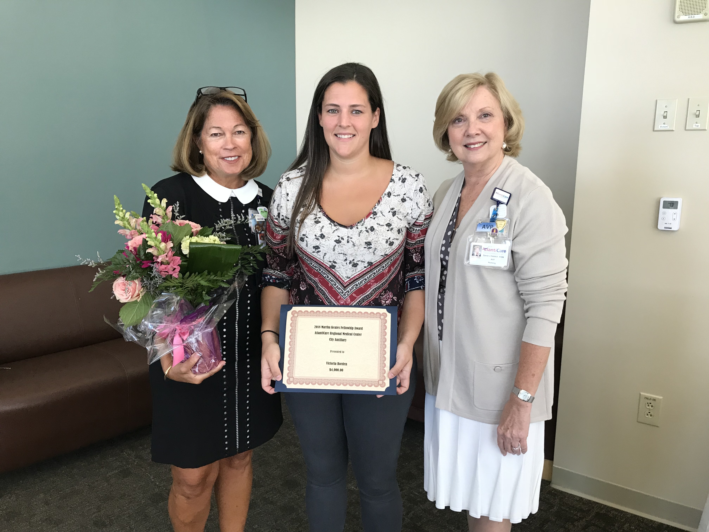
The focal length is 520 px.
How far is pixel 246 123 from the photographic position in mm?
1838

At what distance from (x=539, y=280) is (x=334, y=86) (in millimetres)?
808

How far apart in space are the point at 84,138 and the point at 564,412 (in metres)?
3.11

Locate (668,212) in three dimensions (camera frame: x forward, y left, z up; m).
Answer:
(2.09, -1.26, 0.22)

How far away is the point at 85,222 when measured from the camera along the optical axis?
328 cm

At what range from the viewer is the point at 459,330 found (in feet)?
5.09

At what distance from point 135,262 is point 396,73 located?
9.55 ft

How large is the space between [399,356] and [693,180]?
144 cm

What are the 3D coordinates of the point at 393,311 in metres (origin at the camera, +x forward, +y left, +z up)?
(1.45, -0.11, -0.13)

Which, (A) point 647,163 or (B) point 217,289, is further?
(A) point 647,163

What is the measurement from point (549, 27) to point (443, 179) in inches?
44.2

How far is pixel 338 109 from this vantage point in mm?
1533

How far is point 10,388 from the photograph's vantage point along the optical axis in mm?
2578

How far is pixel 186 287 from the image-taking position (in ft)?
4.68

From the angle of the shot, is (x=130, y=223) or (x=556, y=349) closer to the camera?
(x=130, y=223)

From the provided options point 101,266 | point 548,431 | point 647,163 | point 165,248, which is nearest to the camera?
point 165,248

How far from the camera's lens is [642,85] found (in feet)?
6.89

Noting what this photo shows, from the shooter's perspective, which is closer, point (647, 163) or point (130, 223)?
point (130, 223)

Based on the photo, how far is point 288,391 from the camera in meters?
1.50

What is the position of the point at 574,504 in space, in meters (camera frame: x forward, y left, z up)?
(2.43, -1.03, -1.11)

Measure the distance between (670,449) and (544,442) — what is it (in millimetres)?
664

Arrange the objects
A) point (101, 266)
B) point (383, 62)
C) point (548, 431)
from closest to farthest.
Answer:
point (548, 431) → point (101, 266) → point (383, 62)

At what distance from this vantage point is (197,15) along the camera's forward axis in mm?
3623
